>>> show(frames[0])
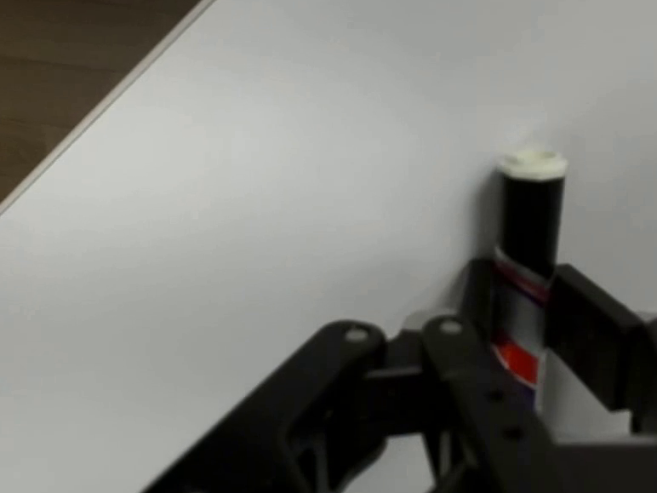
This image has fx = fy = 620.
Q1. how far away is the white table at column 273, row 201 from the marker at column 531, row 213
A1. Roughly 7.0 cm.

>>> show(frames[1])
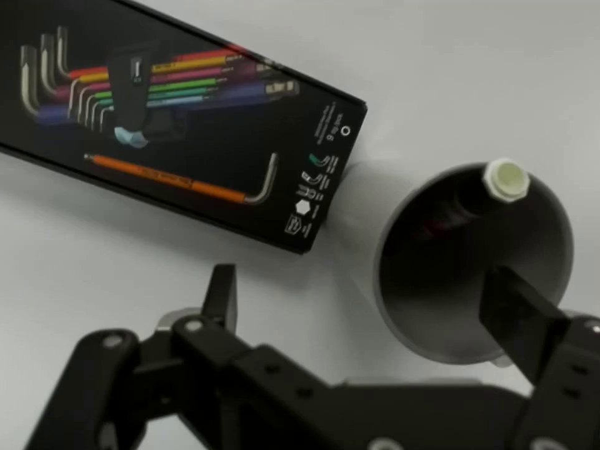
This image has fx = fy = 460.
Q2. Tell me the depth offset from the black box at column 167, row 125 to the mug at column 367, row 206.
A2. Roughly -3.3 cm.

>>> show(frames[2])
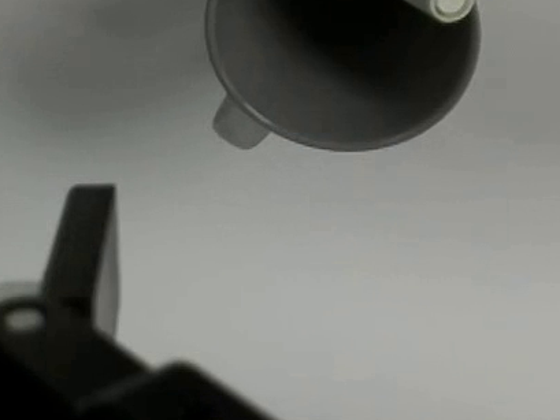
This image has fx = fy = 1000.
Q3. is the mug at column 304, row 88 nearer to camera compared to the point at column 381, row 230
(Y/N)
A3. Y.

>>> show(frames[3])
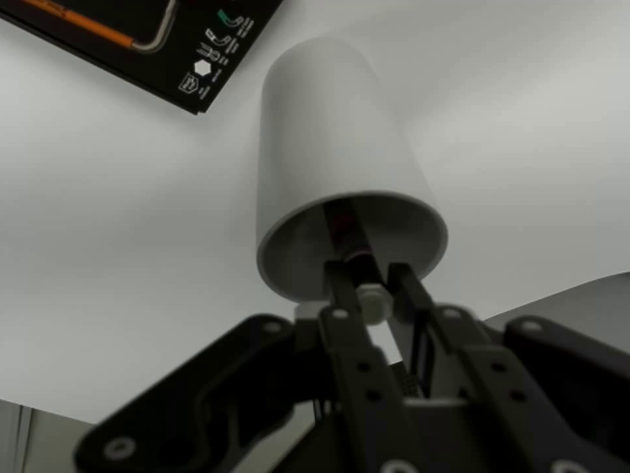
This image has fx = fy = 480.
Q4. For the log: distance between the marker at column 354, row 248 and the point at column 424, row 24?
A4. Roughly 15.9 cm.

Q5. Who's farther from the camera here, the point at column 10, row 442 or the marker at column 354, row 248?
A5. The point at column 10, row 442.

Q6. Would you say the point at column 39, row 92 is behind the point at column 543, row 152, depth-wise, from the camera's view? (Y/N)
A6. N.

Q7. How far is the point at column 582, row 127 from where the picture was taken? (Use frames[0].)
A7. Roughly 14.9 cm.

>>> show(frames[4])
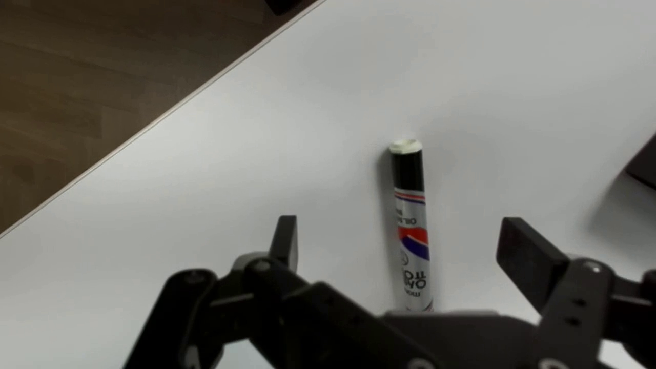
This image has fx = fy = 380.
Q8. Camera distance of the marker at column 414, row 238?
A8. Roughly 20.2 cm.

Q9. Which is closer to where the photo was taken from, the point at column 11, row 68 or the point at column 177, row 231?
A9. The point at column 177, row 231.

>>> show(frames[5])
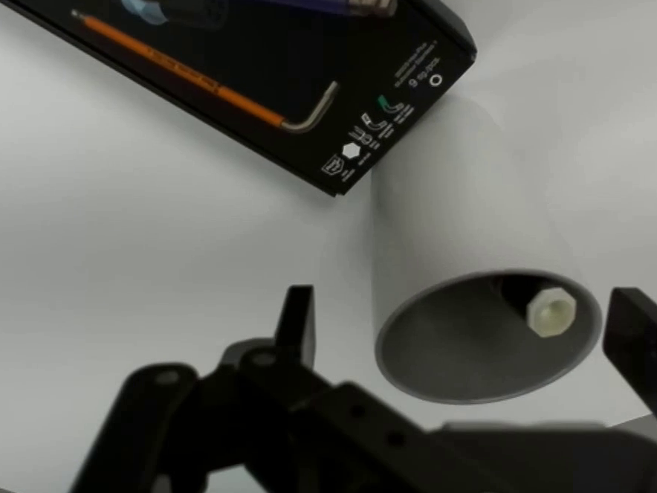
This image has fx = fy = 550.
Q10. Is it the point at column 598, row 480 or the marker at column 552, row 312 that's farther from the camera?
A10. The marker at column 552, row 312.

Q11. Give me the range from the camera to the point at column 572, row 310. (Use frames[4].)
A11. Roughly 8.8 cm.

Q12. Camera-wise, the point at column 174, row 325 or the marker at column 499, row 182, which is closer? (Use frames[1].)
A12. The point at column 174, row 325.

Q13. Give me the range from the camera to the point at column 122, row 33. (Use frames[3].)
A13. Roughly 21.6 cm.

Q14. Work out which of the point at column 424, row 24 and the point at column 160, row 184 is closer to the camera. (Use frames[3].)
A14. The point at column 424, row 24.

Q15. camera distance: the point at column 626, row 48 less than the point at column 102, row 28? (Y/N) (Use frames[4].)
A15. Y.

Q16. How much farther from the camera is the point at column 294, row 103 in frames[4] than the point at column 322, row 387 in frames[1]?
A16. 10.9 cm.

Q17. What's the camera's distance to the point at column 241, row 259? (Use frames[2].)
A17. Roughly 53.3 cm.

